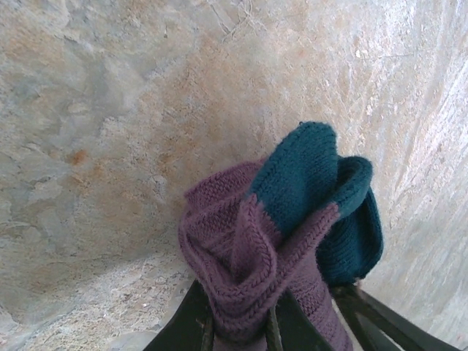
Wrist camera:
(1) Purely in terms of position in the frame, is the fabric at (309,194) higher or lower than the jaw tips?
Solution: higher
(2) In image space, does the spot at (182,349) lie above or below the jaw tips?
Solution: below
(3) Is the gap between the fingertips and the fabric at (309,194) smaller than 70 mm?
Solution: yes
